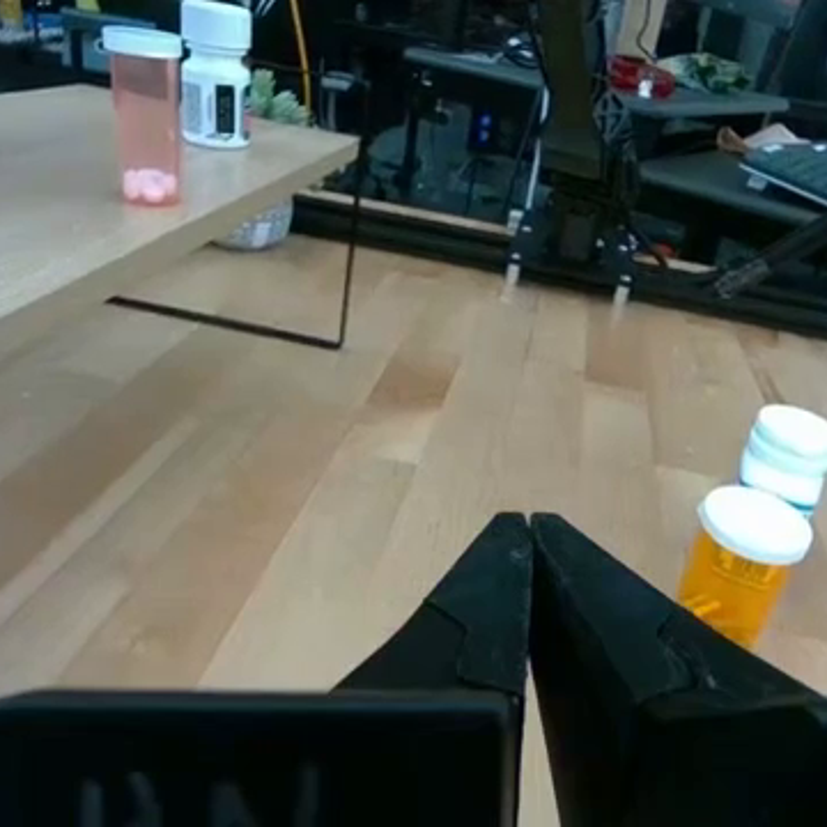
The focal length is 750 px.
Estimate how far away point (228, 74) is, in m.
0.39
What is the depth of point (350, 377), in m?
0.53
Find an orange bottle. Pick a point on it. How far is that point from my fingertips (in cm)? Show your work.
Where the fingertips would meet: pixel (530, 551), depth ≈ 11.0 cm
Orange bottle: pixel (754, 540), depth ≈ 30.9 cm
Ahead = object depth - fingertip depth = 30.9 - 11.0 = 19.9 cm
Right of the fingertips ≈ 11.2 cm
Down from the fingertips ≈ 3.1 cm
Total distance = sqrt(ahead^2 + right^2 + down^2) = sqrt(19.9^2 + 11.2^2 + 3.1^2) = 23.0 cm
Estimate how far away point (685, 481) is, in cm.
48.0
